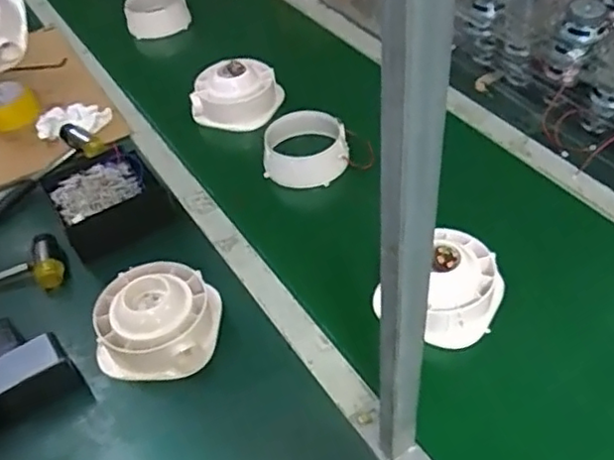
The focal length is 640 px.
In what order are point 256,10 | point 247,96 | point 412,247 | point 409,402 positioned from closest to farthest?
point 412,247, point 409,402, point 247,96, point 256,10

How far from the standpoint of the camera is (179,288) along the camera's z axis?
29.16 inches

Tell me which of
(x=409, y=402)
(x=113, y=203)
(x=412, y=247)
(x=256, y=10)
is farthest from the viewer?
(x=256, y=10)

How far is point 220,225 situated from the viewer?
2.885 feet

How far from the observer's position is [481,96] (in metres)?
1.02

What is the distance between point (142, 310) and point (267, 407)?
0.18 meters

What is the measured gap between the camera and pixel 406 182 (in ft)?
1.21

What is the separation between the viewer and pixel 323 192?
924 millimetres

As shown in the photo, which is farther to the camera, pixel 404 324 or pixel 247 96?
pixel 247 96

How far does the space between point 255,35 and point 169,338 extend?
28.97 inches

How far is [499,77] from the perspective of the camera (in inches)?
40.47

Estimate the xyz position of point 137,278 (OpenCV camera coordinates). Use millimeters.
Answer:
(-200, 57, 757)

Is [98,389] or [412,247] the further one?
[98,389]

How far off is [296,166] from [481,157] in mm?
416

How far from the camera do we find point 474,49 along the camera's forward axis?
1050mm

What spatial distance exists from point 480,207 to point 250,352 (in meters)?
0.62

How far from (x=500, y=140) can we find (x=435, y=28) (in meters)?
0.68

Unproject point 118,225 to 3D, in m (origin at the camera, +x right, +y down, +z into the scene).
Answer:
(-0.250, -0.006, 0.854)

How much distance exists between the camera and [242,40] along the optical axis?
1.24m

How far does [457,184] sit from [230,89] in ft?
1.52

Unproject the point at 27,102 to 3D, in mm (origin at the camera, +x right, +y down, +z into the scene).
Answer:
(-453, -207, 1048)

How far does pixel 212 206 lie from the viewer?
0.90 m

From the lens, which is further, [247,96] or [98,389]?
[247,96]
